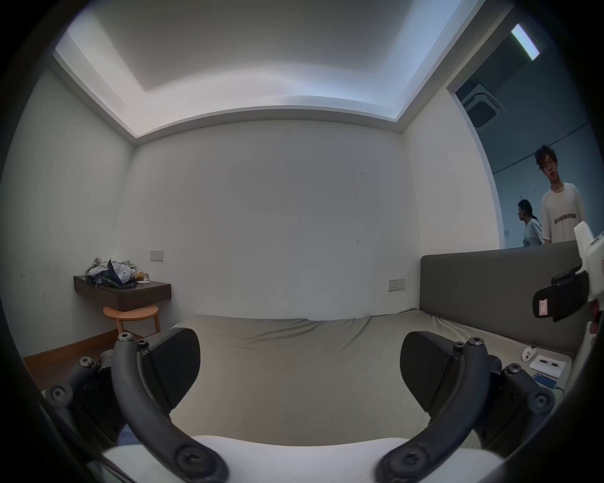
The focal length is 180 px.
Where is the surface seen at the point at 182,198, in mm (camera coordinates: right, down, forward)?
(-1099, -409, 1387)

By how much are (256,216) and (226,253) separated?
395 mm

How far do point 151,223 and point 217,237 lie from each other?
79.8 cm

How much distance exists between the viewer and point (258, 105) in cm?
138.9

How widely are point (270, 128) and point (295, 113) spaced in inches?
11.19

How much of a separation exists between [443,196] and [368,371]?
1.391 m

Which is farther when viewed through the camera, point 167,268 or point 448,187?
point 167,268

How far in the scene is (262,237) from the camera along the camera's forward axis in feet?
4.588

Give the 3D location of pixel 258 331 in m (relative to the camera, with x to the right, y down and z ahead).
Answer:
(-0.292, 0.598, 1.087)

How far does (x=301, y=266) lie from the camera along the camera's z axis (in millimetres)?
1394

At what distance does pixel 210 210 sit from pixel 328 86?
5.631 feet

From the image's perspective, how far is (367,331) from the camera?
1.058 meters

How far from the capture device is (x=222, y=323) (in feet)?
3.811

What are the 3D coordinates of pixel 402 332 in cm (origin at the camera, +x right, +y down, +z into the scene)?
(65.8, 59.1, 96.3)

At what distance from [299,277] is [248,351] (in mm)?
699

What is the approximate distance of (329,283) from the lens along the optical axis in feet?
4.577

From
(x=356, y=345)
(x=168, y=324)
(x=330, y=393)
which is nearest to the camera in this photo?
(x=330, y=393)

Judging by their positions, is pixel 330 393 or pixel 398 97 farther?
pixel 398 97

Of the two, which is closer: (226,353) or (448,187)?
(226,353)

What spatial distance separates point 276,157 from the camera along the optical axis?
4.843 ft

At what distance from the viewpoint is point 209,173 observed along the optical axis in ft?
4.673

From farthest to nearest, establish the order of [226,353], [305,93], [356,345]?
[305,93]
[356,345]
[226,353]

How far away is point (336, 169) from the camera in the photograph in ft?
4.922
